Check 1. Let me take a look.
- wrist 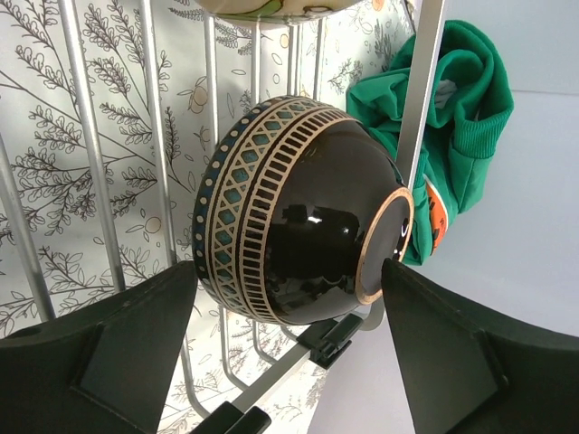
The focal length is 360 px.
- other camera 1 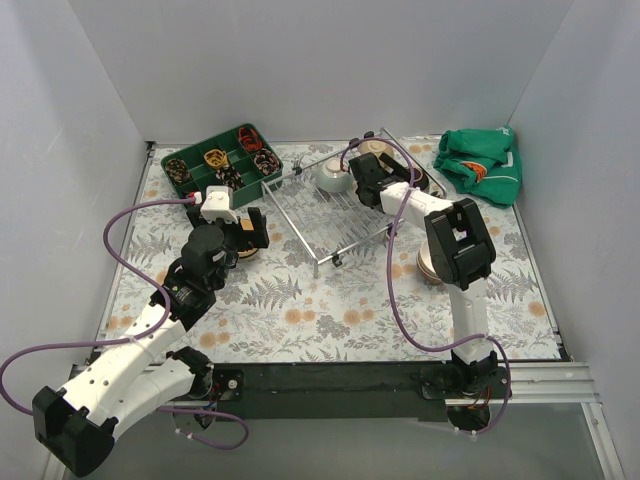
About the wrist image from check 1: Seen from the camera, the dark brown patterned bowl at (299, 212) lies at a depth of 4.6 inches.
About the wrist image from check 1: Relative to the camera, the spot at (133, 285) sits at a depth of 7.1 inches.
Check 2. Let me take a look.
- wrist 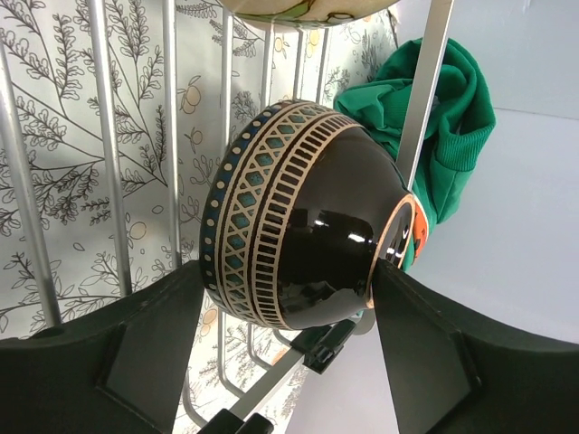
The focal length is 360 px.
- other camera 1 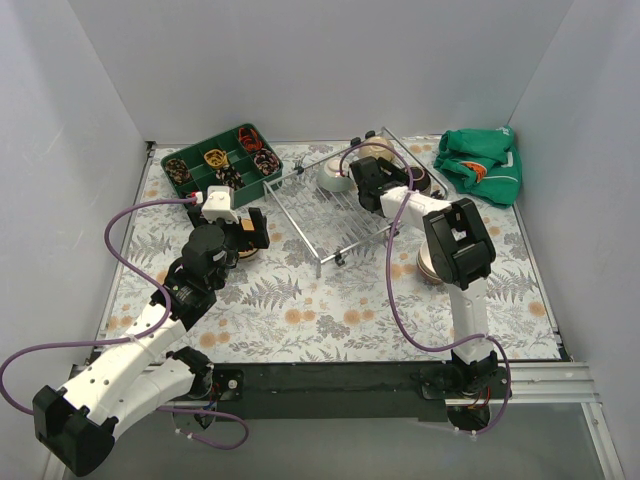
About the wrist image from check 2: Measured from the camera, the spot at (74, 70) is 4.8 inches away.
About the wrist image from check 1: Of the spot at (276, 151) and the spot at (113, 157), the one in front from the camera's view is the spot at (276, 151).
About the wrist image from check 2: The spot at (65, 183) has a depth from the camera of 5.2 inches.
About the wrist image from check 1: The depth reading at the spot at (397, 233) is 5.9 inches.
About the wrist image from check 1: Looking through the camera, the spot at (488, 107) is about 10.7 inches away.
